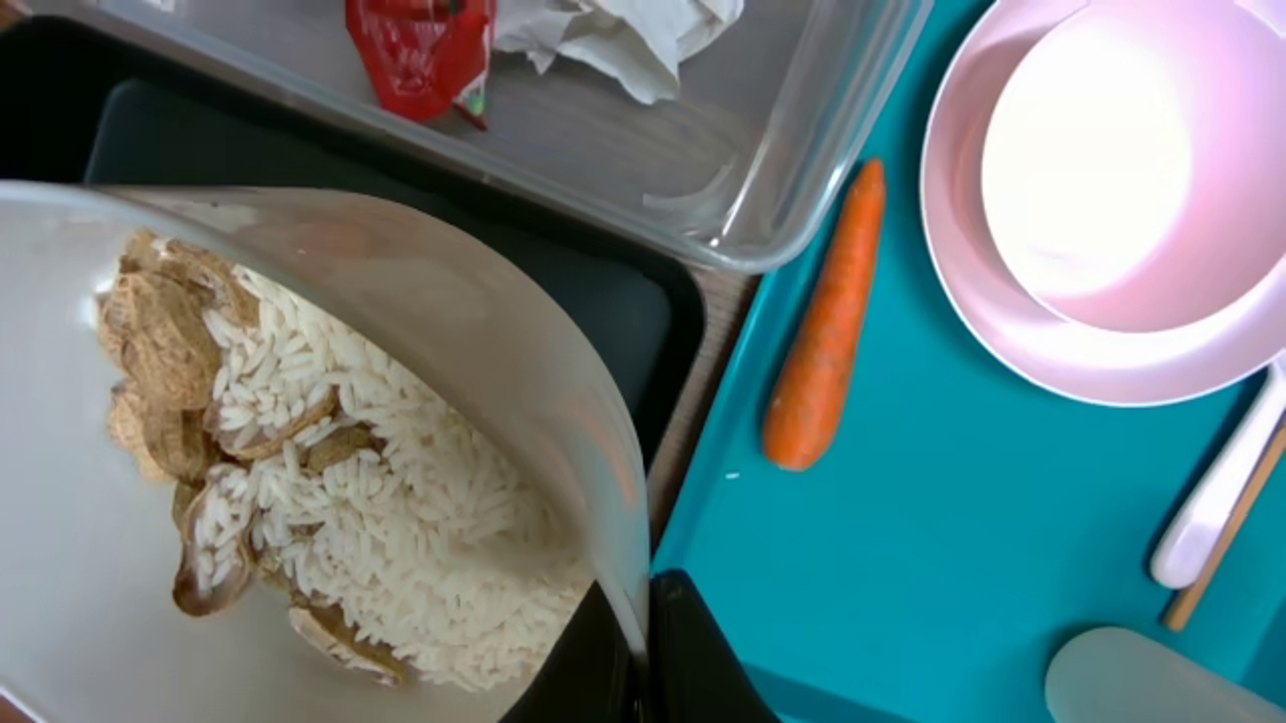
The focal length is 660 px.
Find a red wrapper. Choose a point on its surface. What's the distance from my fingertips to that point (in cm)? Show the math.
Where the fingertips would meet: pixel (638, 595), depth ~ 9.5 cm
Red wrapper: pixel (422, 39), depth ~ 19.8 cm
Forward = object depth - fingertip depth = 19.8 - 9.5 = 10.3 cm
Right of the fingertips ~ -6.7 cm
Down from the fingertips ~ -13.3 cm
Total distance = sqrt(forward**2 + right**2 + down**2) = sqrt(10.3**2 + (-6.7)**2 + (-13.3)**2) = 18.1 cm
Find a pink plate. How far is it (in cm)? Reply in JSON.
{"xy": [1096, 364], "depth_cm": 27.4}
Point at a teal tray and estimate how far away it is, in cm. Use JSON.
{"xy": [905, 571], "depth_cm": 29.5}
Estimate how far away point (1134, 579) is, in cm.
29.8
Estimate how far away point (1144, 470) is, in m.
0.291
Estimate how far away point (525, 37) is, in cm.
22.2
